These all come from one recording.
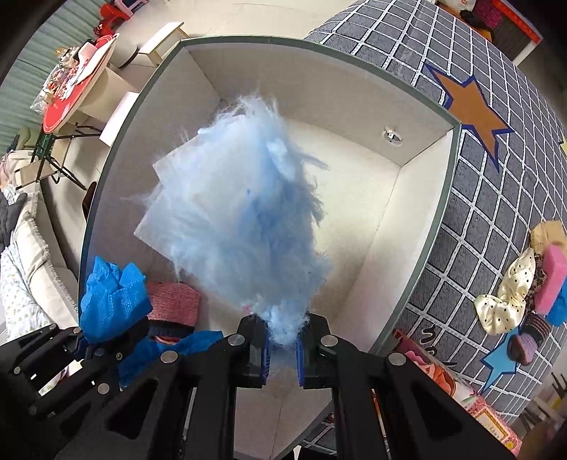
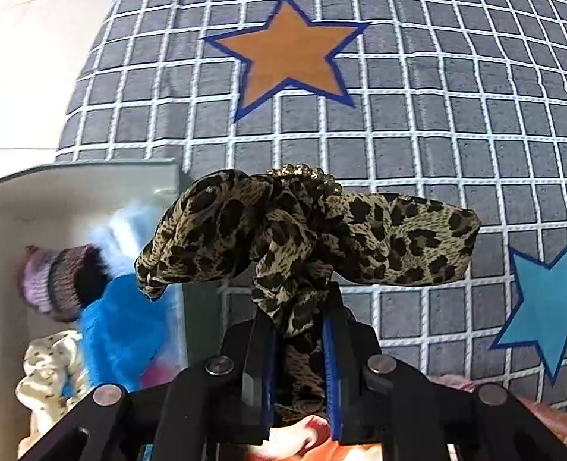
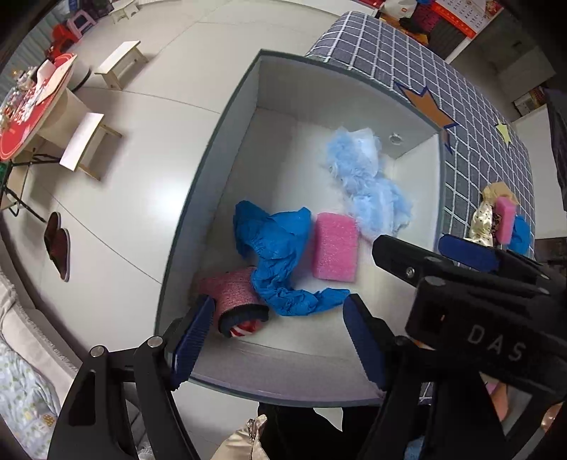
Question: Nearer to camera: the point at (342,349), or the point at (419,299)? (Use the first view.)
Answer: the point at (342,349)

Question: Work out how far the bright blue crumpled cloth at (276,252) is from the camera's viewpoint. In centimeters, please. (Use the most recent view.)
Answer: 18.7 cm

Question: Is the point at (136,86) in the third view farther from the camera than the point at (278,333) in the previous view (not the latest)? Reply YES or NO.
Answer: YES

